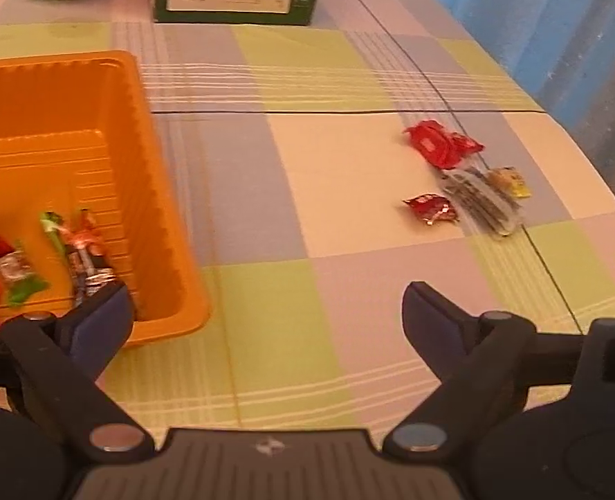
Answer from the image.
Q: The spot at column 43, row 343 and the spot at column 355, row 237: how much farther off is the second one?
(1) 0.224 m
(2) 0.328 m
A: 2
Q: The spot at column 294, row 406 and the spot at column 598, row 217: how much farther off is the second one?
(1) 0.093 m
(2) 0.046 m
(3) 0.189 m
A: 3
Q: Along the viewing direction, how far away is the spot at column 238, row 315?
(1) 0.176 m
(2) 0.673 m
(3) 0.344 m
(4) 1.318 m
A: 3
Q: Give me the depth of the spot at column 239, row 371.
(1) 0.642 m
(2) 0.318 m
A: 2
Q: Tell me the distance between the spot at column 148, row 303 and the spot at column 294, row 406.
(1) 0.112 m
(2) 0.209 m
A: 1
